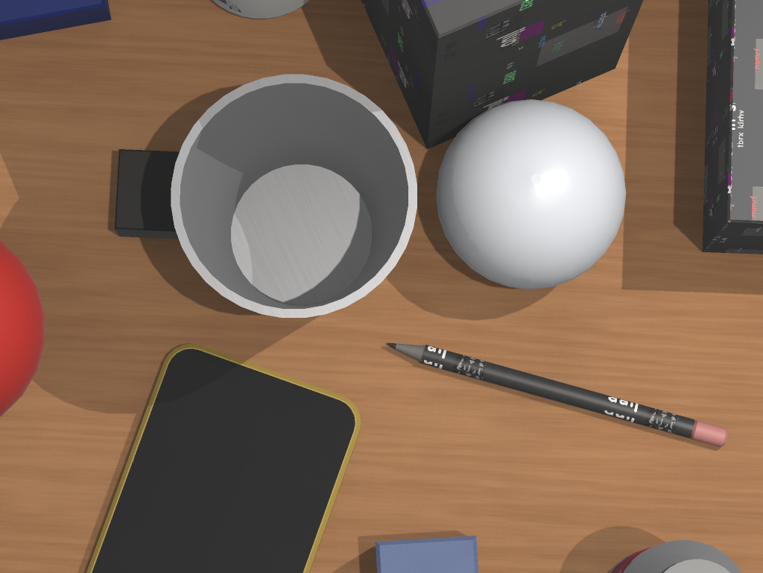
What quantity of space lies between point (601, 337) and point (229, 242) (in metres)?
0.14

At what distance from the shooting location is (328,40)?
1026 millimetres

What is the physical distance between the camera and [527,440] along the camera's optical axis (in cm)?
100.8

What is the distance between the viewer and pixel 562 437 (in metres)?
1.01

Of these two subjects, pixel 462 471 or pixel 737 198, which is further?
pixel 462 471

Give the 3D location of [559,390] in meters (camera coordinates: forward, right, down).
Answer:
(1.003, 0.064, 0.037)

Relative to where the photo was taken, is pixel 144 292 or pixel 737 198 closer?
pixel 737 198

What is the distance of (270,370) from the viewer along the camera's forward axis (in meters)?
1.00

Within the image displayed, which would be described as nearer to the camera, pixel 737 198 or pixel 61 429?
pixel 737 198

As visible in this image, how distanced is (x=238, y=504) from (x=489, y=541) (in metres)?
0.09

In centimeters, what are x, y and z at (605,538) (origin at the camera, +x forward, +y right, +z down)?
(100.3, 8.0, 9.0)

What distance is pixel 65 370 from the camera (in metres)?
1.01

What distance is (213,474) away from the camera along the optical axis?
998mm

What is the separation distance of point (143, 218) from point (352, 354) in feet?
0.29

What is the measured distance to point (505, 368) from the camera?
1.00 m

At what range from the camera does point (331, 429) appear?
1000mm

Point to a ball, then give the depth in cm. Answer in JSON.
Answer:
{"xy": [530, 194], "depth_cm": 95.2}

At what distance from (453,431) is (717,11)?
0.18 m

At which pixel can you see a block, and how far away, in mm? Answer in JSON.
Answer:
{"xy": [144, 194], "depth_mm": 999}
